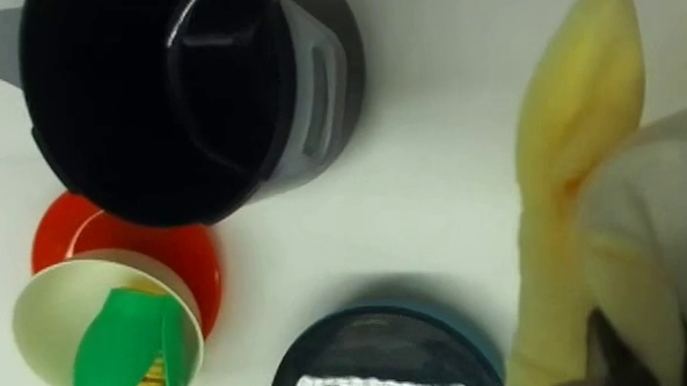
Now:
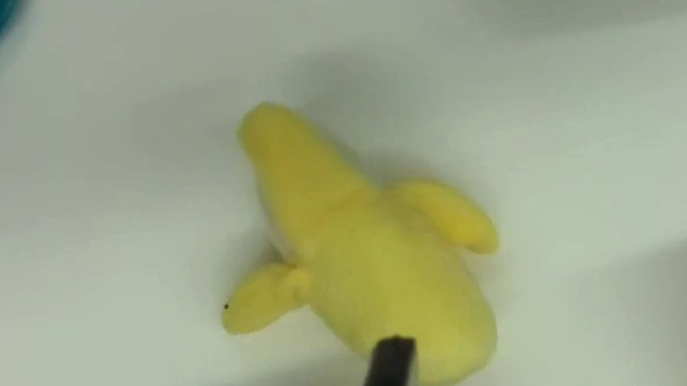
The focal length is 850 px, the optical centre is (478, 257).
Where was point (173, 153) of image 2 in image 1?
out of view
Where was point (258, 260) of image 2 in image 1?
out of view
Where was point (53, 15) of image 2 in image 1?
out of view
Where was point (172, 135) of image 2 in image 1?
out of view
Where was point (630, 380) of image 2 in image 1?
out of view
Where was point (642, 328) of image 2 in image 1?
out of view
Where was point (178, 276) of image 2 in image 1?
out of view
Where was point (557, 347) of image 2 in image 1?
out of view
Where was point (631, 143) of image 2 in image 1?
out of view
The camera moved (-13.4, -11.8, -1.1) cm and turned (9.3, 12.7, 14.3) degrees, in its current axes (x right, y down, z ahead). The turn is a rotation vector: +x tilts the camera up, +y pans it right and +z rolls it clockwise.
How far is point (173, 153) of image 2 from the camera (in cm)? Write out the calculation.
Same point in image 1: out of view, so can't triangulate
Depth ≈ 36.2 cm
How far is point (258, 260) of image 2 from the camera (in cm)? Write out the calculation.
Same point in image 1: out of view, so can't triangulate
Depth ≈ 36.7 cm
